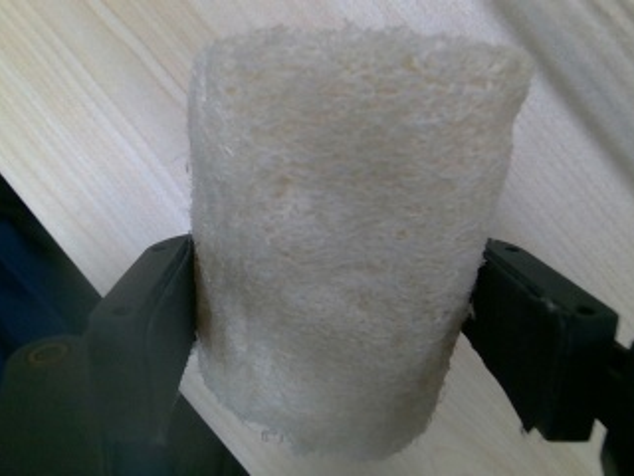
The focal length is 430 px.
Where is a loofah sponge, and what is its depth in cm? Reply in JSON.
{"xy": [347, 238], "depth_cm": 6.9}
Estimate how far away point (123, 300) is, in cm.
7.2
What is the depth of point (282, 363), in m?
0.081
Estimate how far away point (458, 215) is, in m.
0.069
